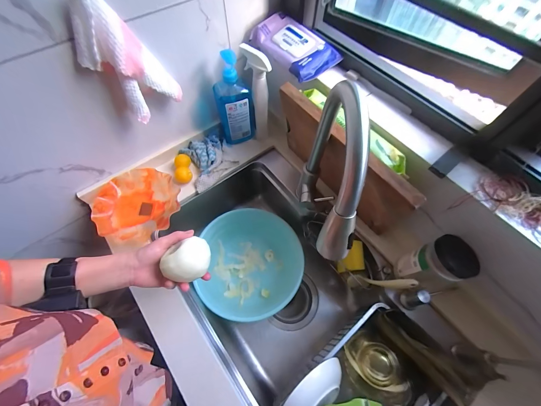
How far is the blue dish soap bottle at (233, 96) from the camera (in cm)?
65.2
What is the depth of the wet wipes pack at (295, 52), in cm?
57.2
